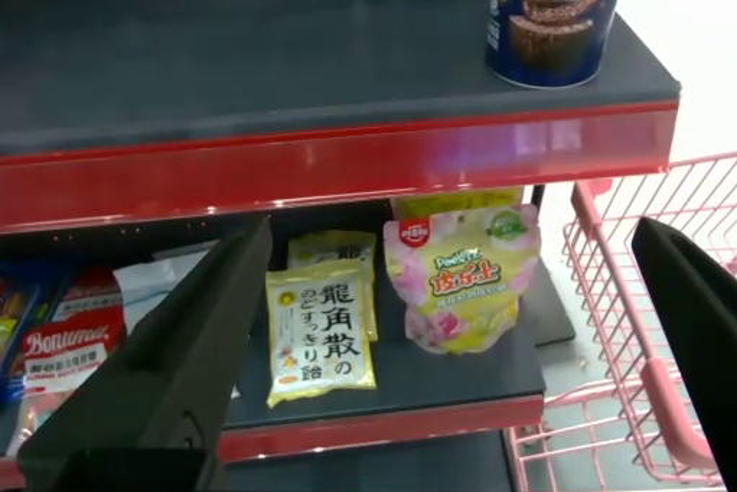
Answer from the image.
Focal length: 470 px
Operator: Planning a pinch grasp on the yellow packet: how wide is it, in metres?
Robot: roughly 0.121 metres
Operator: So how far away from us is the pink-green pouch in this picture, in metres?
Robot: 0.536 metres from the camera.
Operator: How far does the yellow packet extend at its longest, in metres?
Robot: Roughly 0.172 metres.
